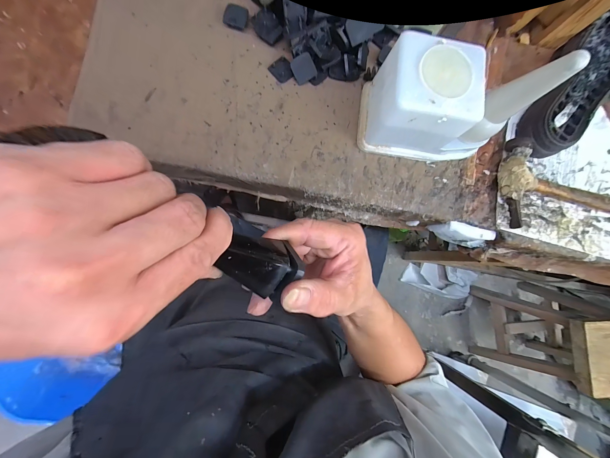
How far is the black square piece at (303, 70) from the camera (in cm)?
38.8
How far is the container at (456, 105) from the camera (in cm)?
34.4
